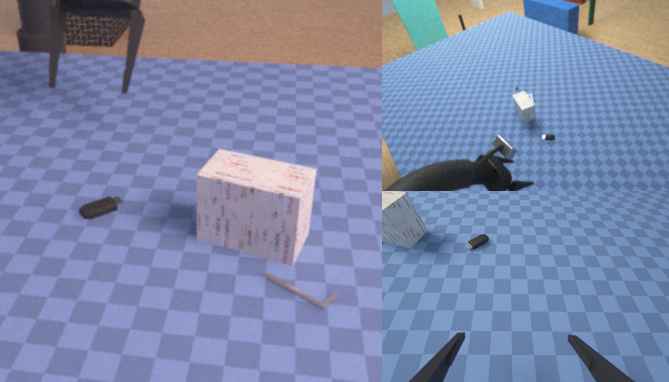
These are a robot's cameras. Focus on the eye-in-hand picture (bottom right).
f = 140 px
The separation between the fingertips and the box at (382, 214) measures 25 cm.
From where the picture was taken, the plug at (477, 242) is about 26 cm away.
The off-center distance of the plug at (477, 242) from the gripper centerline is 6 cm left.
